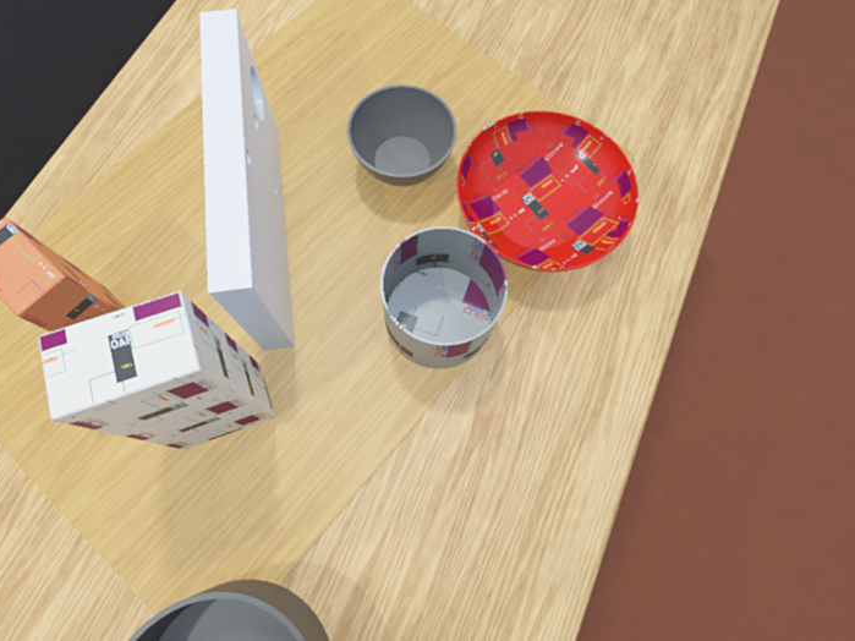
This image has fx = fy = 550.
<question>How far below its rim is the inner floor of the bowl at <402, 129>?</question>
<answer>41 mm</answer>
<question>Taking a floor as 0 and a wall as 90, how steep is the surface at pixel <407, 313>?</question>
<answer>0 degrees</answer>
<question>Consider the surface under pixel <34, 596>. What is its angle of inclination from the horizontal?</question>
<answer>0 degrees</answer>
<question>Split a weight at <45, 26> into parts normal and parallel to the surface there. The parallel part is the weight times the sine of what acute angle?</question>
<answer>90 degrees</answer>
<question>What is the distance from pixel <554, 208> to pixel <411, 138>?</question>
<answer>137 mm</answer>
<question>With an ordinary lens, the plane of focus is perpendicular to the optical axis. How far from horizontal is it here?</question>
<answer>18 degrees</answer>
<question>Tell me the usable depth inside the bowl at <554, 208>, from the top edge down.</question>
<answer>35 mm</answer>
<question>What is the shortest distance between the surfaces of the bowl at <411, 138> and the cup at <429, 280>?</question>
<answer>58 mm</answer>
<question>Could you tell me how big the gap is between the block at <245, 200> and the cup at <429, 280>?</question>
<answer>70 mm</answer>
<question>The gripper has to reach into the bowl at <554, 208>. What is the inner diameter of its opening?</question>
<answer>138 mm</answer>
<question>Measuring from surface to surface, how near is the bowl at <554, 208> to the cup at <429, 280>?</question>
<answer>13 mm</answer>
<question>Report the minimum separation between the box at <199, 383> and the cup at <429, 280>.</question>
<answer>98 mm</answer>
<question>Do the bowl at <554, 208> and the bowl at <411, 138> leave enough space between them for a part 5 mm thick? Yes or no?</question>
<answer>Yes</answer>
